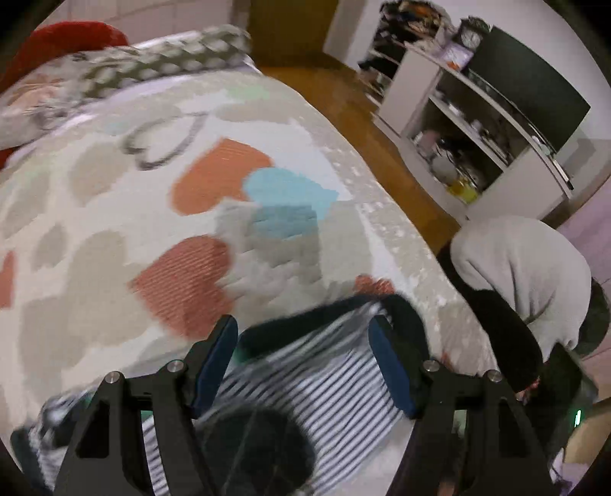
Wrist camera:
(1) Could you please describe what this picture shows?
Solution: A black two-fingered gripper is held over a bed with a heart-patterned cover and a striped garment on it, while a TV stands on a white cabinet in the background.
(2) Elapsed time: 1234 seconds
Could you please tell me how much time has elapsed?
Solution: The elapsed time is 1234 seconds.
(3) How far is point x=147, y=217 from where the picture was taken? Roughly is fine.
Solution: Roughly 19 cm.
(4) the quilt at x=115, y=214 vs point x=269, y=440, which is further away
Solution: My answer is the quilt at x=115, y=214.
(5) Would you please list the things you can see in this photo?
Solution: I can see a bed with a heart-patterned cover, pillows, a striped garment, a black gripper, a white cabinet with cluttered shelves, a TV, a clock and a wooden floor.
